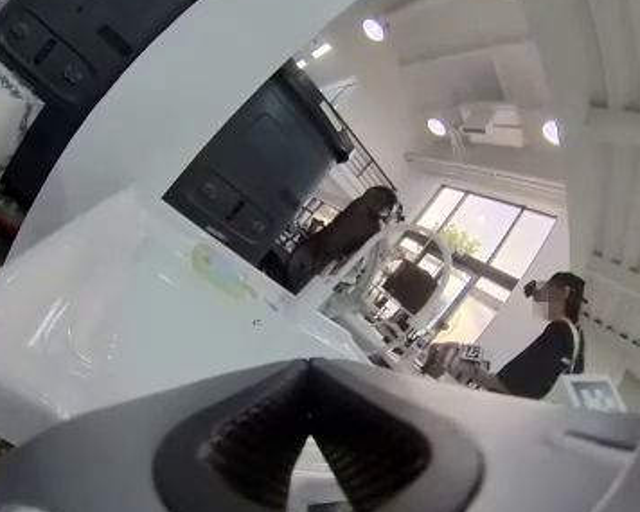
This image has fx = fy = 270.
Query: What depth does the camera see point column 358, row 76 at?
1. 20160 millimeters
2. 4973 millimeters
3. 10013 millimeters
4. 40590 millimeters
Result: 2
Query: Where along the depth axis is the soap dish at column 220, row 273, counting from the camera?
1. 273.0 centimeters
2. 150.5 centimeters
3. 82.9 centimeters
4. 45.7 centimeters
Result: 4
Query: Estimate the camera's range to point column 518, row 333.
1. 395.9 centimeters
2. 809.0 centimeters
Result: 1
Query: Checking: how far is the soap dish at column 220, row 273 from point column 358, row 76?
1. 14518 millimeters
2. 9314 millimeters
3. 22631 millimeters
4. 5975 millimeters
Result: 4
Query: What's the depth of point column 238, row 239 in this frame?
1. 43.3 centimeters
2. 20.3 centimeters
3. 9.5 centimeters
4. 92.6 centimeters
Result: 4
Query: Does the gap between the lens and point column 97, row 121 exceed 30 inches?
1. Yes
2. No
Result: 2
